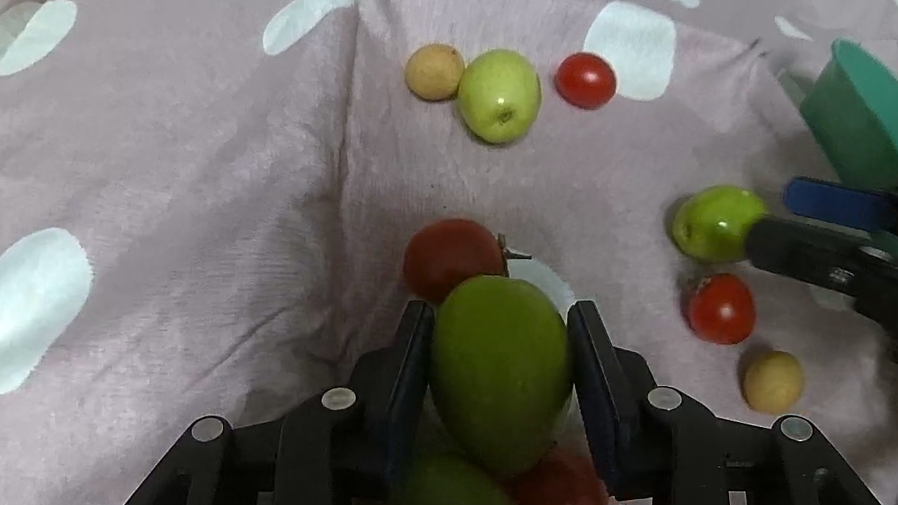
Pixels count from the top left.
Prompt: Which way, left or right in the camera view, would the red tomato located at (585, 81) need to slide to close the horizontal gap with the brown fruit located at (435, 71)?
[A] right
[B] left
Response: B

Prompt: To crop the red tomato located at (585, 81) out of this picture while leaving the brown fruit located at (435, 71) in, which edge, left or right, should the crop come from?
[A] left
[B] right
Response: B

